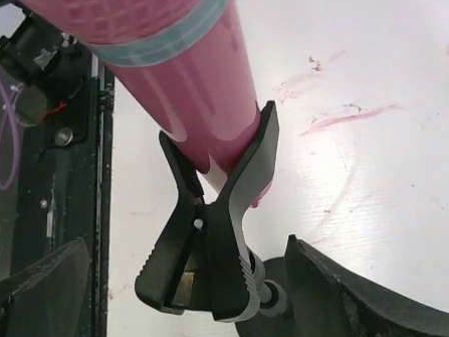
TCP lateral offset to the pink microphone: 0.1 inches left
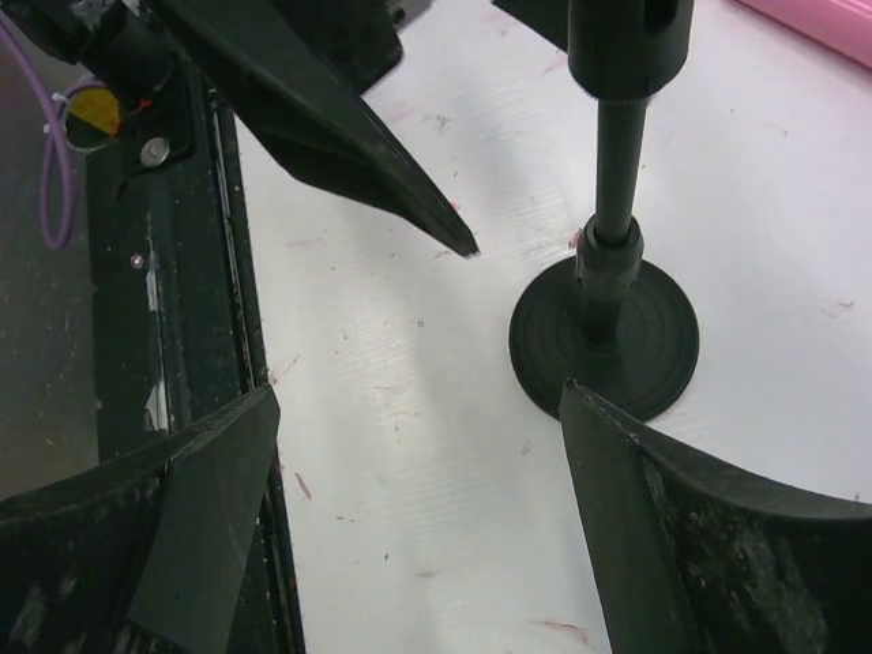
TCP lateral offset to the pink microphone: 9.8 inches right
